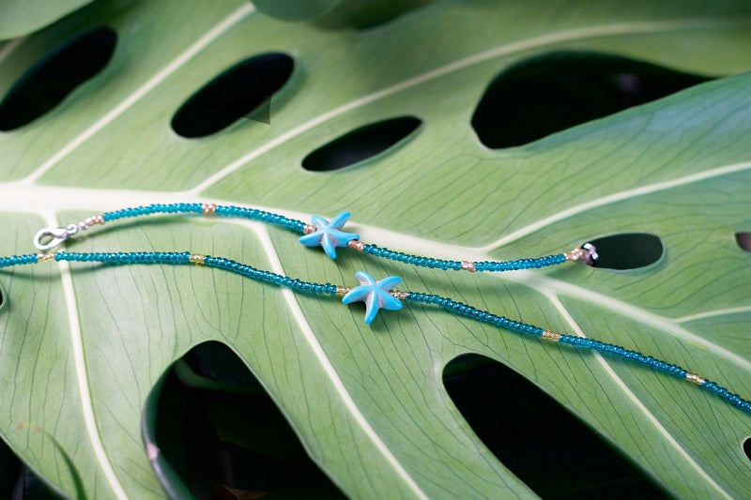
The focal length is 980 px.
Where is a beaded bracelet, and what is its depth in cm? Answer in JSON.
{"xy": [315, 235], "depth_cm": 30.1}
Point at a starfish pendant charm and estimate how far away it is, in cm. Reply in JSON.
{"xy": [374, 295], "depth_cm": 29.1}
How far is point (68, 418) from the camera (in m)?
0.276
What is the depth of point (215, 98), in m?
0.389
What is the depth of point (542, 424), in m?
0.348
